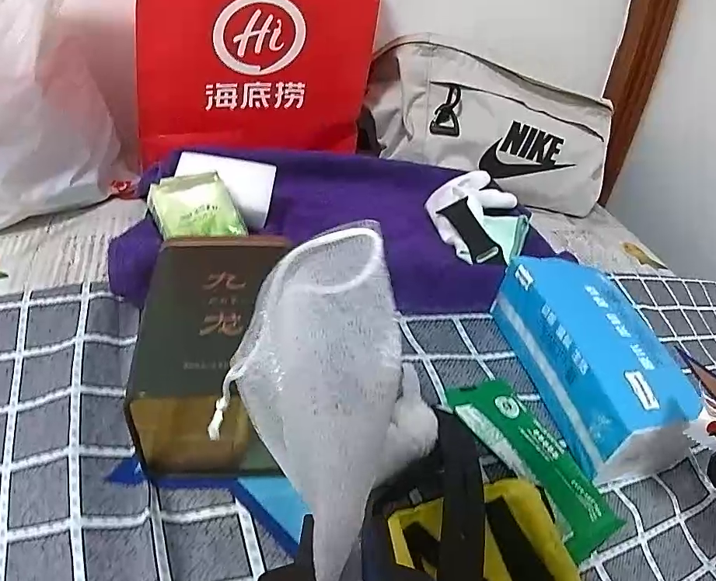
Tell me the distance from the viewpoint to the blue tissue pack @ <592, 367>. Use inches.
10 inches

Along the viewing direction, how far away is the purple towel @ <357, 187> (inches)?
19 inches

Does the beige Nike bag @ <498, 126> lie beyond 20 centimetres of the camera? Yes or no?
yes

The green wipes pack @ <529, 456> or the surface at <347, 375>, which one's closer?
the surface at <347, 375>

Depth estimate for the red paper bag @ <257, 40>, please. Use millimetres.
407 millimetres

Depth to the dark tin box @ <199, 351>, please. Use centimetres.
19 centimetres

